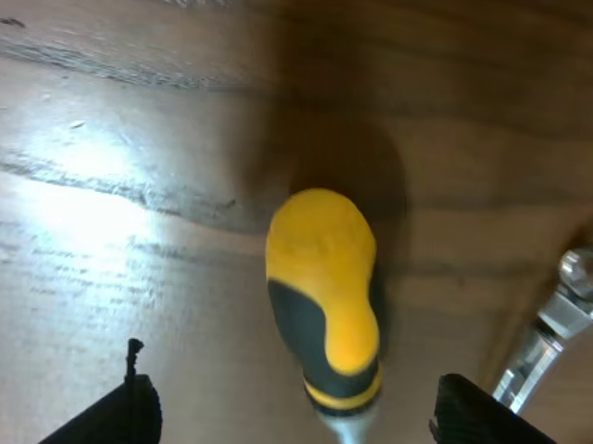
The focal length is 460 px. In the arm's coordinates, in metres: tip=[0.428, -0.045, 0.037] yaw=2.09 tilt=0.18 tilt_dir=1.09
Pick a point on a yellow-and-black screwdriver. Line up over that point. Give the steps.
Yellow-and-black screwdriver: at (321, 245)
Spot straight below the gripper: (285, 335)
Gap right in the image ≈ 0.007 m
Gap up in the image ≈ 0.027 m
Image right, in the arm's axes = (cos(yaw), sin(yaw)) = (cos(2.09), sin(2.09)) = (-0.496, 0.868)
Image up, in the arm's axes = (-sin(yaw), cos(yaw)) = (-0.868, -0.496)
Move = gap right × image right + gap up × image up = 0.007 × (-0.496, 0.868) + 0.027 × (-0.868, -0.496) = (-0.027, -0.007) m
New position = tip + move = (0.428, -0.045) + (-0.027, -0.007) = (0.401, -0.052) m
Length of the move = √((-0.027)² + (-0.007)²) = 0.028 m
Already lined up (within 0.02 m)? 0.028 ≥ 0.02, so no
